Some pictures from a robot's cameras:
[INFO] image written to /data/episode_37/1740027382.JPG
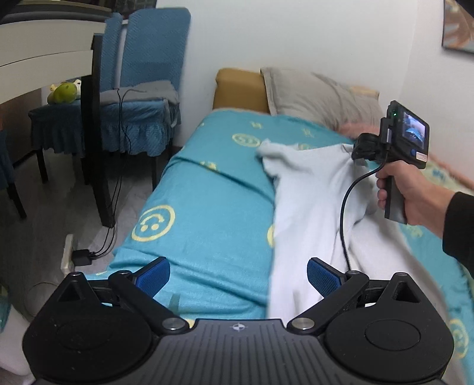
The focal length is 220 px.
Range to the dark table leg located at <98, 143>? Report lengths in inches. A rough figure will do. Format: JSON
{"result_in": 22}

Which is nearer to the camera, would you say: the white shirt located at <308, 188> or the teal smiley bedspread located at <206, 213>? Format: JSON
{"result": "teal smiley bedspread"}

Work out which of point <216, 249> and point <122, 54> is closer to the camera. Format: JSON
{"result": "point <216, 249>"}

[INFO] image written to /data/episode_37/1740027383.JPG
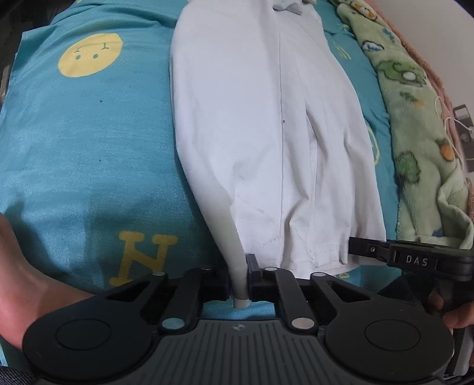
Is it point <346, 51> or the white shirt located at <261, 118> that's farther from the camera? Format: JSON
{"result": "point <346, 51>"}

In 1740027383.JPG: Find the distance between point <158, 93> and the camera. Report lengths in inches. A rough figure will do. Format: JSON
{"result_in": 6}

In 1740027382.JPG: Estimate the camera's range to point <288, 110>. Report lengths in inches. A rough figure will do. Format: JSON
{"result_in": 34}

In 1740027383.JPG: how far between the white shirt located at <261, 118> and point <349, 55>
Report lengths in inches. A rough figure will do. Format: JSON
{"result_in": 19}

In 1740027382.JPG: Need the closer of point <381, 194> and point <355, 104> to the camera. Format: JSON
{"result": "point <381, 194>"}

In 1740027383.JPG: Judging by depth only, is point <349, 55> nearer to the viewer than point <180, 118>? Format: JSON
{"result": false}

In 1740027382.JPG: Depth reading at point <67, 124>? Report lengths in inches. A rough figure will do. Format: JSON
{"result_in": 27}

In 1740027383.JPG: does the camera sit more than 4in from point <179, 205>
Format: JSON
{"result": true}

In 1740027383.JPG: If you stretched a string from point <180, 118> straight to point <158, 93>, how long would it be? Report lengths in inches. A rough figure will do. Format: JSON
{"result_in": 2}

